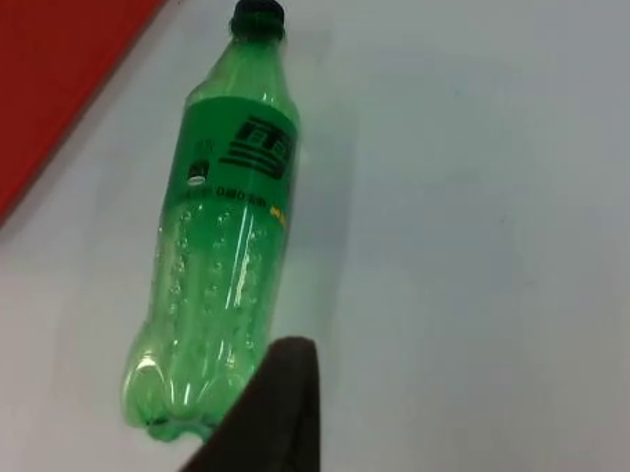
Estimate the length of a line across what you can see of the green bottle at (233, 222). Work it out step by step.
True span ≈ 5.9 cm
Endpoints: (162, 207), (285, 234)
Apparent span = √((285 - 162)² + (234 - 207)²) = 126 px
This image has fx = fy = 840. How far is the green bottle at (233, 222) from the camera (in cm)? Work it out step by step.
Depth = focal length × true span / apparent span = 840 × 5.9 / 126 = 39.3 cm
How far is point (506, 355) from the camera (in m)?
0.41
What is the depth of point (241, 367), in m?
0.37
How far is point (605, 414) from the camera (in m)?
0.39
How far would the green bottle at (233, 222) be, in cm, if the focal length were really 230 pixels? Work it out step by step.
Depth = focal length × true span / apparent span = 230 × 5.9 / 126 = 10.8 cm
